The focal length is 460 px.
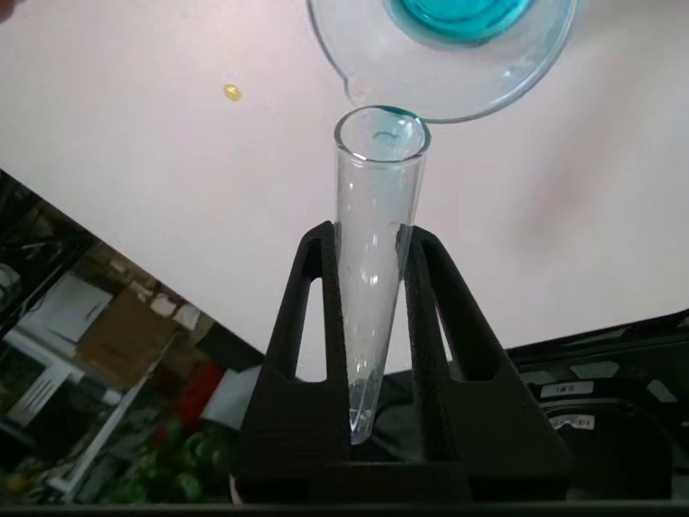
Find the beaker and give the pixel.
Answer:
(451, 101)

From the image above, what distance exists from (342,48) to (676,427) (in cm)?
33.6

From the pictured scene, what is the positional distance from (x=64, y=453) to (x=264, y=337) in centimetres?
249.0

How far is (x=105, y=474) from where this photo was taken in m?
2.577

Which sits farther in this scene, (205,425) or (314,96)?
(205,425)

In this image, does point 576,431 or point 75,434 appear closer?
point 576,431

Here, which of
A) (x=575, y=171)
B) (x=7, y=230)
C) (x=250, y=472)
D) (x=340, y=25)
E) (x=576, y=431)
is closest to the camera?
(x=250, y=472)

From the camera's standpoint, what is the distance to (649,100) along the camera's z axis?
18.6 cm

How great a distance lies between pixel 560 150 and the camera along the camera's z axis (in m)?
0.216

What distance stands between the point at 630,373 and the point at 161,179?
363 millimetres

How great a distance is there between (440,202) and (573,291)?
9.8cm

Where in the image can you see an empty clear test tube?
(375, 215)

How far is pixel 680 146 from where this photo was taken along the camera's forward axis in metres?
0.195

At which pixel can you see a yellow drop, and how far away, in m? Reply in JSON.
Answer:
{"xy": [233, 92], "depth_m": 0.262}

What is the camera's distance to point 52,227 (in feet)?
7.490

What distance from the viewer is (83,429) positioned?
2.442 meters

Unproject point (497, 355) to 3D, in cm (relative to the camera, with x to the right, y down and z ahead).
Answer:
(2.8, 1.8, 8.6)

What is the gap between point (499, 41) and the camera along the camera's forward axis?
18.5 centimetres

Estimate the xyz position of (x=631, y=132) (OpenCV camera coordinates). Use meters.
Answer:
(0.122, -0.053, 0.198)

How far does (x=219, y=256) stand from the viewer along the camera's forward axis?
408 millimetres
